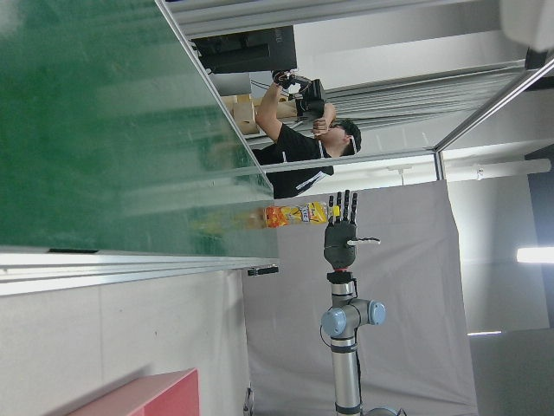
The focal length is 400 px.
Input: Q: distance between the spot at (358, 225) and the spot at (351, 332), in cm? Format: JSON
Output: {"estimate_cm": 60.2}
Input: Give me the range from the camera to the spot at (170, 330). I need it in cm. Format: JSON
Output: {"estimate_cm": 87.8}
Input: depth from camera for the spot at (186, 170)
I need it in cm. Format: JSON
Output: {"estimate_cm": 44.8}
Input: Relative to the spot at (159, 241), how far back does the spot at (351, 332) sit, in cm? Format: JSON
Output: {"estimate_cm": 86.6}
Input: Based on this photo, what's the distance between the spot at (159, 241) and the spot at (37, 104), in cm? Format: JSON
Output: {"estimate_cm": 17.1}
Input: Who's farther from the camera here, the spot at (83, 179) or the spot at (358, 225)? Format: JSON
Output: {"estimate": "spot at (358, 225)"}
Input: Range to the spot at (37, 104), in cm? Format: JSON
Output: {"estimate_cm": 20.3}
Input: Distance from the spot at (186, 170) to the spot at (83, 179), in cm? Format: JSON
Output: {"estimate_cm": 21.2}
